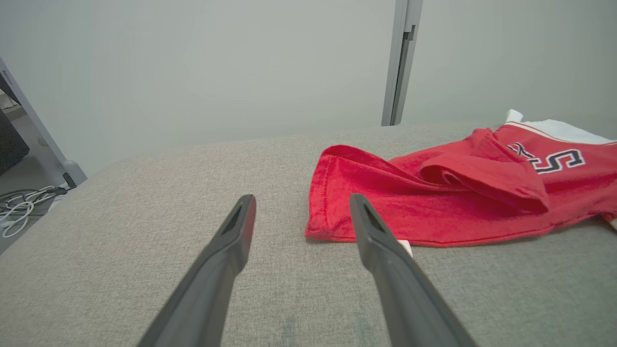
Is the point at (127, 150) more in the foreground than the point at (432, 166)?

No

Distance of the point at (439, 18) from the lens? Report lengths in metres.

0.572

How much further away from here is the point at (222, 28) than the point at (112, 250)? Report lengths in metres.

0.318

How far off is the point at (200, 86) from whoever took this picture? Report lengths in metres.

0.614

Give me the range from the camera to the point at (233, 92). Report lengths in metres.

0.630

Kindly provide the distance between the point at (233, 92) and the point at (127, 150). Report lengths in metres.

0.384

From the point at (200, 86), how far is the point at (439, 18)? Report lengths in metres.

0.636

